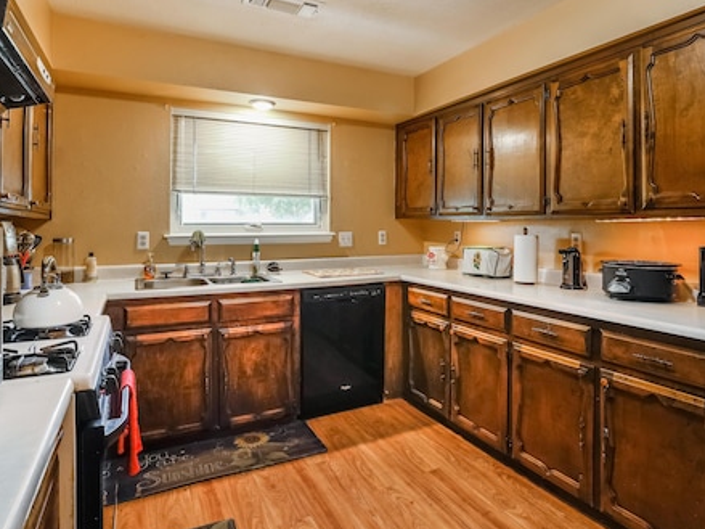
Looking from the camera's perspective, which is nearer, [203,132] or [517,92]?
[517,92]

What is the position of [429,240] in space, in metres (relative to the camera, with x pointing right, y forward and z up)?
(0.68, 4.06, 0.22)

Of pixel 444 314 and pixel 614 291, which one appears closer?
pixel 614 291

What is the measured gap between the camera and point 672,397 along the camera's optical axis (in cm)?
165

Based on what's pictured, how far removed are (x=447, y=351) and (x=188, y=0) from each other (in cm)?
243

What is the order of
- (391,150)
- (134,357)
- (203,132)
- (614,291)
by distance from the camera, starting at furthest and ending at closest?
(391,150)
(203,132)
(134,357)
(614,291)

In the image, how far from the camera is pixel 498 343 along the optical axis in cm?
243

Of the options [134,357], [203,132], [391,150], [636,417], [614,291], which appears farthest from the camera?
[391,150]

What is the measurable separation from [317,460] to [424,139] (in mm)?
2372

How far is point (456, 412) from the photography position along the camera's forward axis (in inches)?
110

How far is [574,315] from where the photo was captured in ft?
6.64

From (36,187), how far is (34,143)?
0.72 ft

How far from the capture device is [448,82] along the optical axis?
326 centimetres

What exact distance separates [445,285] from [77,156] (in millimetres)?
2412

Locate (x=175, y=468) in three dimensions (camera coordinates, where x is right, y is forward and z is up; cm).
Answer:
(-90, 253, -105)

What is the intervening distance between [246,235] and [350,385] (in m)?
1.29

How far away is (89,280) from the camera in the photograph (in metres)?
3.01

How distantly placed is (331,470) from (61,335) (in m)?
1.42

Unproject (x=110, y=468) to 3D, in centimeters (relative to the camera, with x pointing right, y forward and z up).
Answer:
(-109, 223, -91)

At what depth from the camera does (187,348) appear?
2.73 metres

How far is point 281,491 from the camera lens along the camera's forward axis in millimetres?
2306

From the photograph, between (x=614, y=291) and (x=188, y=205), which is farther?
(x=188, y=205)

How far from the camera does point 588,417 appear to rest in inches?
77.8
